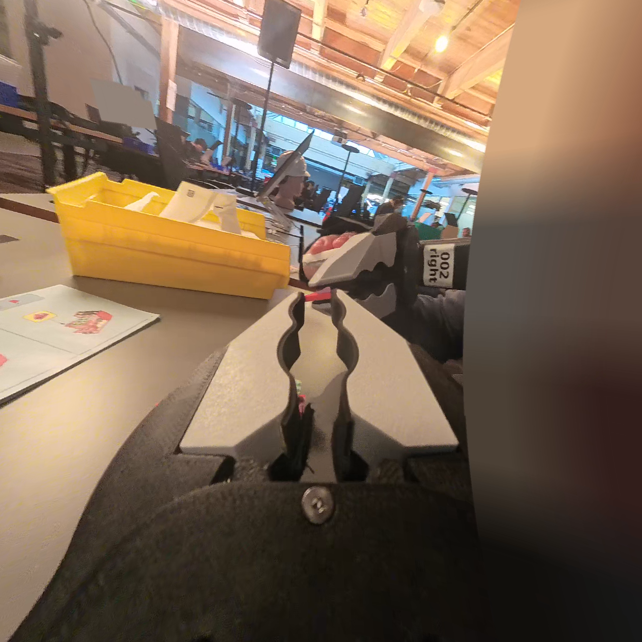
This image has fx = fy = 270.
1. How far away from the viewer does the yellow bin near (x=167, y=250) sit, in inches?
The camera is 14.3 inches from the yellow bin near (x=167, y=250).
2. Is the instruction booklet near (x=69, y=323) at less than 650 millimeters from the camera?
Yep.
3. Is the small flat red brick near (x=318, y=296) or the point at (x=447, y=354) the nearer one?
The small flat red brick near (x=318, y=296) is closer to the camera.
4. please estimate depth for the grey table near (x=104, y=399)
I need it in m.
It's 0.203 meters away.
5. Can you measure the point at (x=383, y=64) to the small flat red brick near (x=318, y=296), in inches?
roughly 241.1 inches
